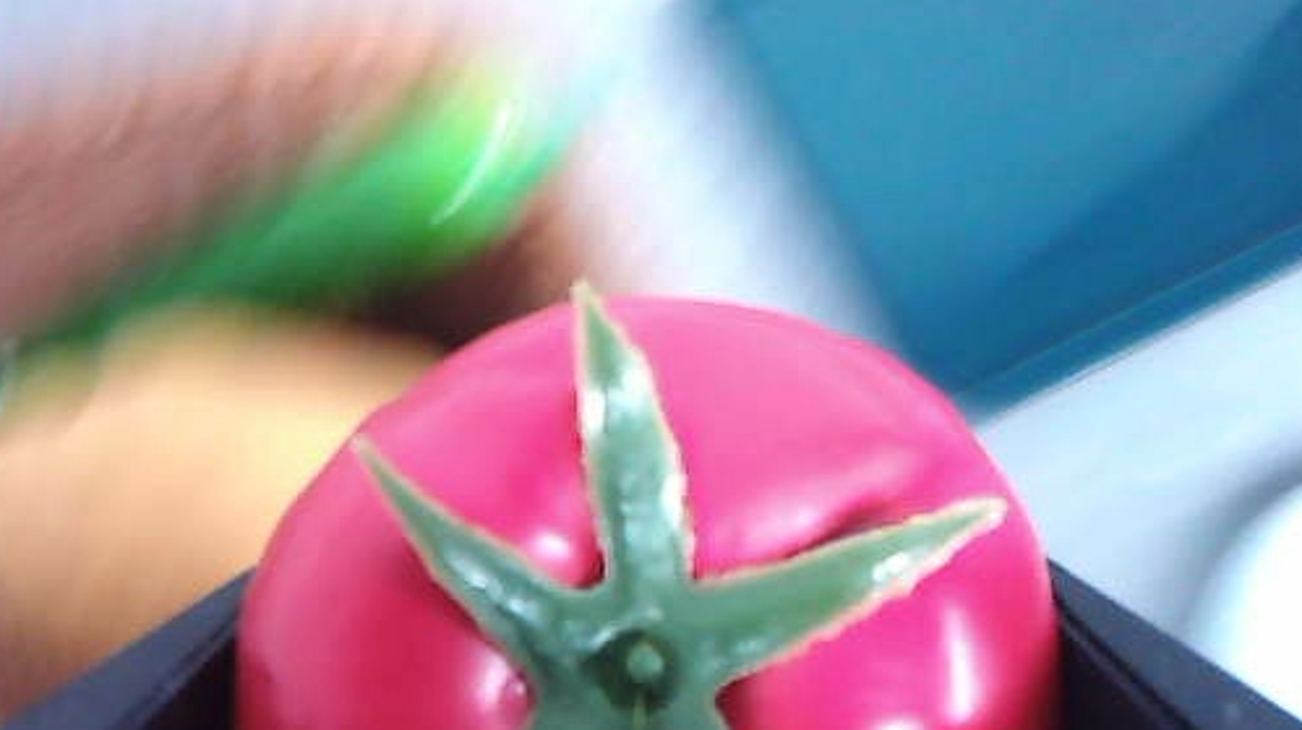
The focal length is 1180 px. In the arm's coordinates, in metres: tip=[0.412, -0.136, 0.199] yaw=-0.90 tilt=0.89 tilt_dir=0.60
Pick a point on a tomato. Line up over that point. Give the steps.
Tomato: pixel (645, 637)
Where the gripper would land: (660, 593)
Offset right in the picture ≈ -0.003 m
Offset up in the picture ≈ -0.010 m
Picture right, in the arm's axes = (cos(yaw), sin(yaw)) = (cos(-0.90), sin(-0.90)) = (0.622, -0.783)
Picture up, in the arm's axes = (-sin(yaw), cos(yaw)) = (0.783, 0.622)
Move = offset right * picture right + offset up * picture up = -0.003 * (0.622, -0.783) + (-0.010) * (0.783, 0.622) = (-0.010, -0.004) m
Goal = tip + move = (0.412, -0.136) + (-0.010, -0.004) = (0.402, -0.140) m
Length of the move = sqrt((-0.010)^2 + (-0.004)^2) = 0.011 m
Already lined up (within 0.02 m)? 0.011 < 0.02, so yes
